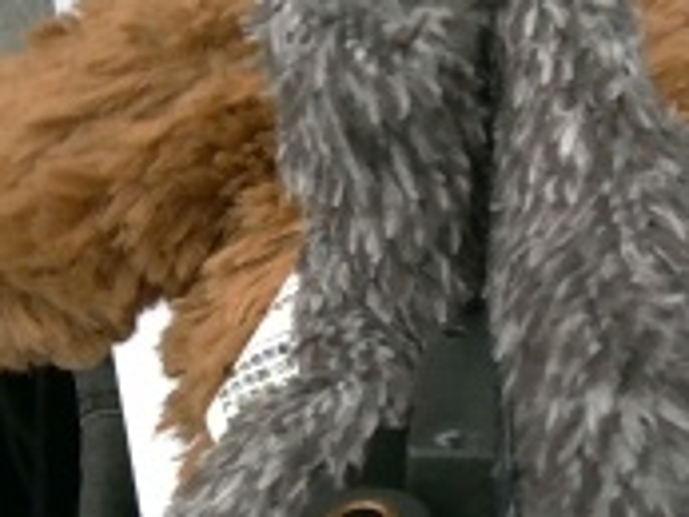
Question: How far away from the viewer does the spot at x=348, y=304 sit? I need it in inches. Round it.
Answer: 4

Question: Compute the depth of the spot at x=440, y=411 in camera coordinates. I need it in inches. Round it.
Answer: 3

Question: From the camera's point of view, how much farther is the spot at x=201, y=57 than the spot at x=527, y=391? I need it in inches. Round it.
Answer: 3

Question: the depth at the spot at x=364, y=49? I need it in inches. Round it.
Answer: 4

Question: How far is the spot at x=169, y=145 located from the spot at x=348, y=304? I need it in inches. Round it.
Answer: 2

Question: Looking at this photo, what's the depth of the spot at x=169, y=145? I need it in inches. Round it.
Answer: 5

